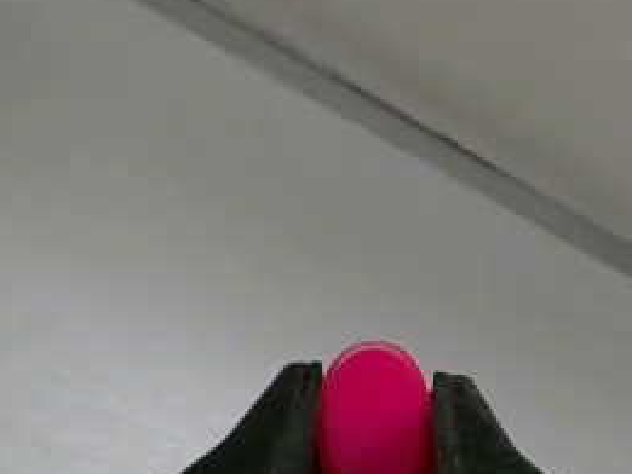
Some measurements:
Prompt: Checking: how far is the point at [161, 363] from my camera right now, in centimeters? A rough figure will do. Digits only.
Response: 46

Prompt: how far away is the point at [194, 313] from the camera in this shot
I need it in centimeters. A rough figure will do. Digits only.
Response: 47

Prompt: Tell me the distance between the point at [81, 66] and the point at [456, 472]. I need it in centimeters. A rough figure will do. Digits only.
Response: 42

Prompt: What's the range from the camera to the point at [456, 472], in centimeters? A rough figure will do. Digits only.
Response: 10

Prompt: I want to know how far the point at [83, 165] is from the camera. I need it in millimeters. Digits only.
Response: 468

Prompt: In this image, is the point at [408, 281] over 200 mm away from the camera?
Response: Yes.

